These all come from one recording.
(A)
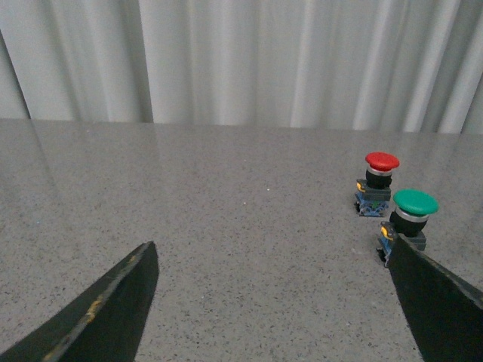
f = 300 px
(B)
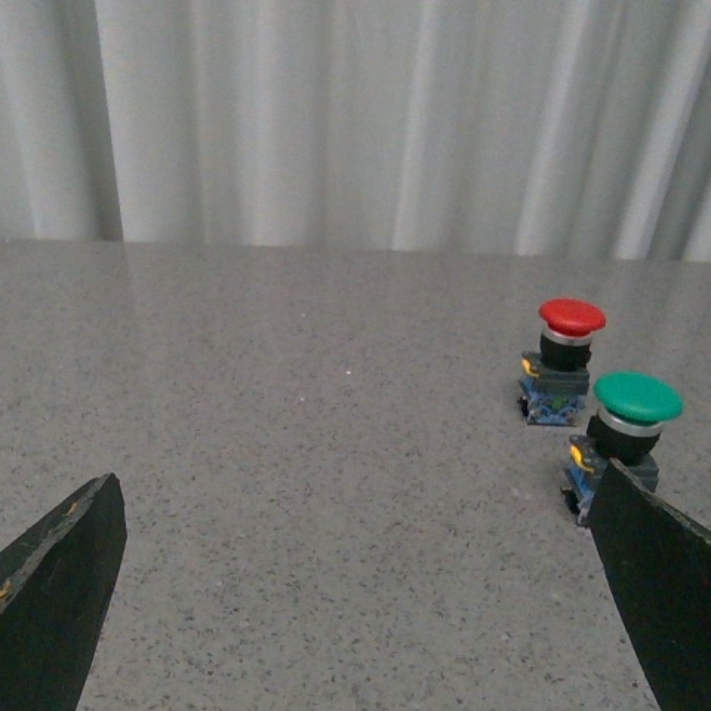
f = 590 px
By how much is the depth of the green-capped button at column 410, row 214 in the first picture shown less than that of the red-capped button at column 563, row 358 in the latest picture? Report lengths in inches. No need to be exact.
3 in

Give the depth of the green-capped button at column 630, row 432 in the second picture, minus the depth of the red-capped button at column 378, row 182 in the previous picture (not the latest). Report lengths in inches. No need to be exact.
-3 in

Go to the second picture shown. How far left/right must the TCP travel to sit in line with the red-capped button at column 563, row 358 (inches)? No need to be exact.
6 in to the right

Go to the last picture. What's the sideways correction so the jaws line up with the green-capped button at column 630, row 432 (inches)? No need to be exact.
6 in to the right

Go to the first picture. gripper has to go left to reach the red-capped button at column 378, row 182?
nope

